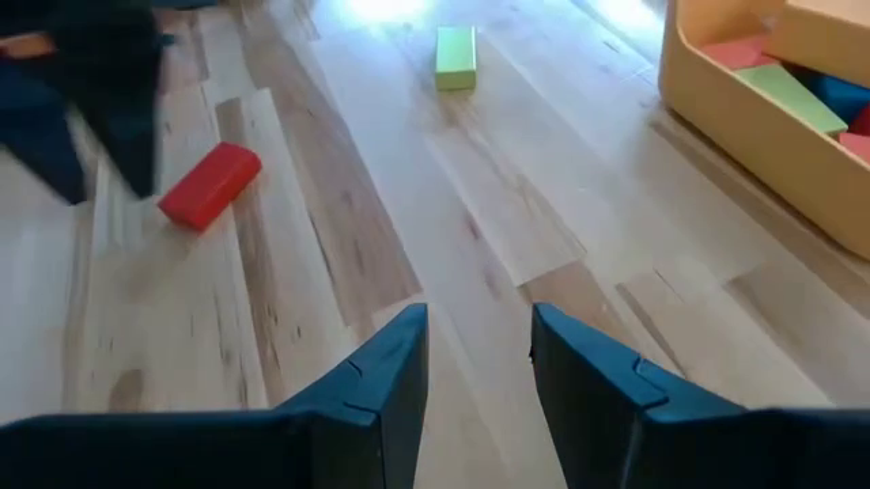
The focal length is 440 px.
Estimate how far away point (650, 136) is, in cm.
27.9
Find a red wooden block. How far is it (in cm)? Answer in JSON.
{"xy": [738, 53], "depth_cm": 26.7}
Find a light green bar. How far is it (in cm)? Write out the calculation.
Pixel: (457, 53)
Endpoints: (437, 58), (475, 58)
Apparent size = 475 - 437 = 38 px
Physical size ≈ 2.8 cm
Distance = focal length · physical size / apparent size = 440 · 2.8 / 38 = 32.4 cm
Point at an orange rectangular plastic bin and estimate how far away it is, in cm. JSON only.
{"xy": [817, 175], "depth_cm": 21.1}
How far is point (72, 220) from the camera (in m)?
0.285
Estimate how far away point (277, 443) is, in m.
0.036
